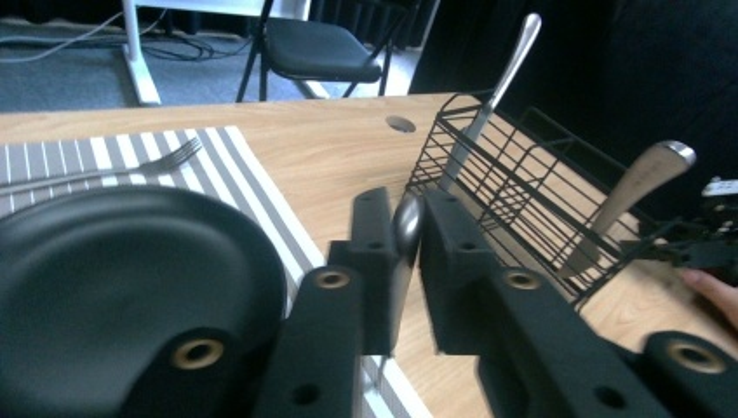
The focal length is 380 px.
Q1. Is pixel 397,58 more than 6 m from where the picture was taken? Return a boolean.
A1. false

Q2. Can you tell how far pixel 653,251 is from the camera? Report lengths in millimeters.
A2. About 453 mm.

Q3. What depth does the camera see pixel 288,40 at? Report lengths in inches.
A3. Looks like 44.9 in.

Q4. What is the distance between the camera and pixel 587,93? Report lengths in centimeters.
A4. It's 134.0 cm away.

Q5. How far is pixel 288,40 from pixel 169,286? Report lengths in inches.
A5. Somewhere around 40.8 in.

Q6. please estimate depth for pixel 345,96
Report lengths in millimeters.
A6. I'd say 1504 mm.

